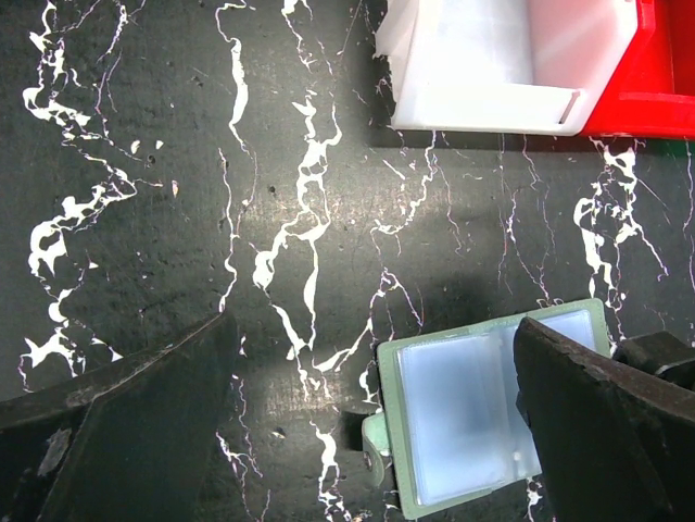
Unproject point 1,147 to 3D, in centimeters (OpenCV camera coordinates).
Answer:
(-17.0, -5.6, 24.1)

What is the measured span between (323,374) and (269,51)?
0.611 ft

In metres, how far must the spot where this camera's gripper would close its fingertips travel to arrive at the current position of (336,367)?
0.129

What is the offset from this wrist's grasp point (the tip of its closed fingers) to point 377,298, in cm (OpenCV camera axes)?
(1.0, 0.3, 12.8)

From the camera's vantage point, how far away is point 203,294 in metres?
0.257

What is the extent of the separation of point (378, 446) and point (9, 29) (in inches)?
11.47

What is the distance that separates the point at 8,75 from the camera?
24.3cm

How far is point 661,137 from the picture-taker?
29.8 centimetres

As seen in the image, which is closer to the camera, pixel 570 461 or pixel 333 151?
pixel 570 461

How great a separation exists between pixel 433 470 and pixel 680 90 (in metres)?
0.319

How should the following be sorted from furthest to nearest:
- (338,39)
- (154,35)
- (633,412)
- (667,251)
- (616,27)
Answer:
(667,251) → (338,39) → (154,35) → (616,27) → (633,412)

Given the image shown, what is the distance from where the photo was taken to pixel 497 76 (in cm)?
30.0

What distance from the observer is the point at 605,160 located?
31.7 cm

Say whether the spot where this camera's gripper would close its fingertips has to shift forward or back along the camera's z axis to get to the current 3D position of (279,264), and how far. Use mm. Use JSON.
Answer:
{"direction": "forward", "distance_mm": 117}

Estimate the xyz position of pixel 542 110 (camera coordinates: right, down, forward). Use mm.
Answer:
(113, -87, 265)

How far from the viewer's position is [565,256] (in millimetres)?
307

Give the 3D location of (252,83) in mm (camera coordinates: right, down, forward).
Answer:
(-53, -100, 268)

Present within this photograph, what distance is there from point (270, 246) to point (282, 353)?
0.060 metres

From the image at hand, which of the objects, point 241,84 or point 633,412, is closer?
point 633,412

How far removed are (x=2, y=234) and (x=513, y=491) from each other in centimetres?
32.1

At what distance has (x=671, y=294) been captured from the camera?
0.325 meters

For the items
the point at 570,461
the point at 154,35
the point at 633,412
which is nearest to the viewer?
the point at 633,412

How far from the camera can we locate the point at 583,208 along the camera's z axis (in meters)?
0.312

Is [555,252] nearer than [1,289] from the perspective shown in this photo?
No

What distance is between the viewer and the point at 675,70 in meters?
0.328

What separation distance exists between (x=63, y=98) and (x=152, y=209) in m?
0.070

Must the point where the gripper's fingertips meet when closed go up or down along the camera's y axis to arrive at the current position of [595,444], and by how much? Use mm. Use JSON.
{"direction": "down", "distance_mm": 17}
